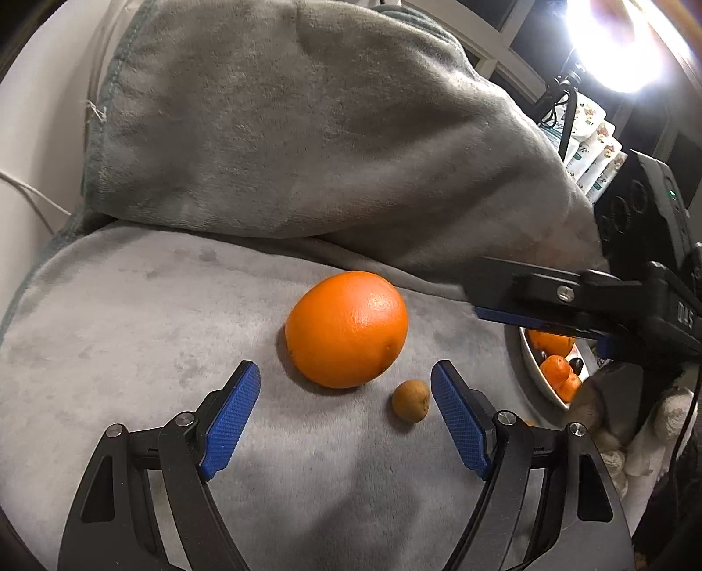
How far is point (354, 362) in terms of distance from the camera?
13.1 cm

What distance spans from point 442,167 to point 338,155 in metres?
0.074

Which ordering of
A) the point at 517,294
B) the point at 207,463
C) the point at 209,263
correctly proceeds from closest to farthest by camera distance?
the point at 207,463 → the point at 517,294 → the point at 209,263

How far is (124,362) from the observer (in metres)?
0.106

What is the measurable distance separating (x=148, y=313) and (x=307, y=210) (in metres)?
0.126

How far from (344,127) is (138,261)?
0.167 meters

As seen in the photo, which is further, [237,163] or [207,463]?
[237,163]

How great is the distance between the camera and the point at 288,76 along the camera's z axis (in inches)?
4.91

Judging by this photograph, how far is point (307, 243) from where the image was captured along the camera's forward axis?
8.69 inches

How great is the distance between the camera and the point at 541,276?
7.3 centimetres

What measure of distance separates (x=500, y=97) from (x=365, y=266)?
200mm

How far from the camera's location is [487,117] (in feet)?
0.497

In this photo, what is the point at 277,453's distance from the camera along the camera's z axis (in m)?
0.116

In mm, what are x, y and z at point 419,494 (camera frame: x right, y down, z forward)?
(44, 121, 124)

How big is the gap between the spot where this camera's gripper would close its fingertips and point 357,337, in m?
0.014

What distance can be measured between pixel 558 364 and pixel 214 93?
383 millimetres

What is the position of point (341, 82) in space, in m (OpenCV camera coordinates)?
(-0.003, -0.130, 0.130)

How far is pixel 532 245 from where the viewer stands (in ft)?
0.796

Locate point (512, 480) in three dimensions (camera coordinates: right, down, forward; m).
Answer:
(0.043, 0.048, 0.047)

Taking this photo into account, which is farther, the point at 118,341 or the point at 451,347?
the point at 451,347

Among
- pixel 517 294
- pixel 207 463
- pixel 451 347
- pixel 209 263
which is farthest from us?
pixel 451 347

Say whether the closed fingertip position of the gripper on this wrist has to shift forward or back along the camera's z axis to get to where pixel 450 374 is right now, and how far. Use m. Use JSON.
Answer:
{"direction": "back", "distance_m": 0.029}

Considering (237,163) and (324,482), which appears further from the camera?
(237,163)

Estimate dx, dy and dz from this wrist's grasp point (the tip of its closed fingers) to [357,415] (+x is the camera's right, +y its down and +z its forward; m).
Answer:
(0.007, 0.039, 0.019)

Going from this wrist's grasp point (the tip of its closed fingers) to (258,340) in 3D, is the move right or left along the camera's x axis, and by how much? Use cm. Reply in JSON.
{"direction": "left", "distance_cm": 5.3}

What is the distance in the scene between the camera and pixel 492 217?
22.5 cm
